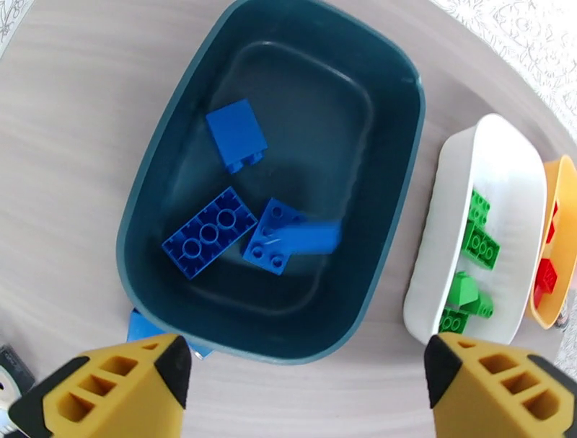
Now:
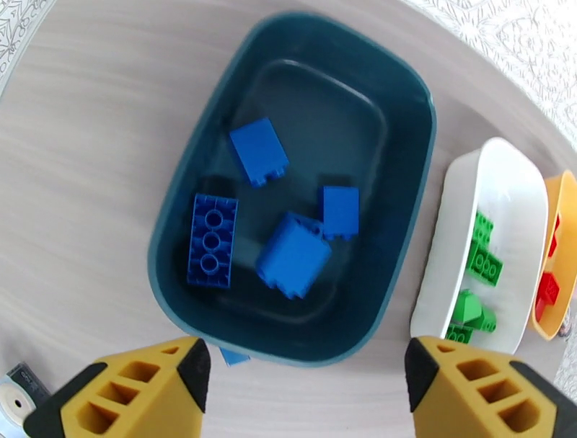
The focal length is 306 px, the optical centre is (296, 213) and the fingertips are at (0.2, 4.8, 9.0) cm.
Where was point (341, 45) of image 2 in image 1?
[325, 23]
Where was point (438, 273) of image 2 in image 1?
[433, 252]
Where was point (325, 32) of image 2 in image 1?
[305, 11]
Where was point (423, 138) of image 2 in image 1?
[411, 120]
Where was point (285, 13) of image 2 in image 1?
out of view
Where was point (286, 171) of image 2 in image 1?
[265, 156]
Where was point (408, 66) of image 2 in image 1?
[395, 46]
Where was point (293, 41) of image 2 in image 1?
[271, 21]
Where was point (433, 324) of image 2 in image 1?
[427, 306]
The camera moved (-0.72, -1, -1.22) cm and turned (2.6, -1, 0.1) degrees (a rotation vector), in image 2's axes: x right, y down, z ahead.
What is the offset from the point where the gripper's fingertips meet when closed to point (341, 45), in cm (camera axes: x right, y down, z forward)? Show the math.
Match in image 1: (325, 23)
Lens distortion: too large to triangulate
Depth by eye ≈ 22.0 cm
Right of the camera ≈ 3.7 cm
Down from the camera ≈ -13.9 cm
Offset = (right, down, depth) − fingertips = (3.7, -13.9, 22.0) − (0.2, 4.8, 9.0) = (3.5, -18.7, 13.0) cm
Would the fingertips close on that exact spot? no
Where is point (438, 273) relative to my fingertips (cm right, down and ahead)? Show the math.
Match in image 1: (433, 252)
Lens distortion: small
With the camera's turn undone = (433, 252) rotated by (-2.6, 1, -0.1) degrees = (441, 266)
Shift in y = 266 − 273 = -7 px, too small to triangulate
Depth by eye ≈ 25.9 cm
Right of the camera ≈ 13.4 cm
Down from the camera ≈ 5.6 cm
Offset = (right, down, depth) − fingertips = (13.4, 5.6, 25.9) − (0.2, 4.8, 9.0) = (13.2, 0.8, 16.9) cm
Would the fingertips close on that exact spot? no
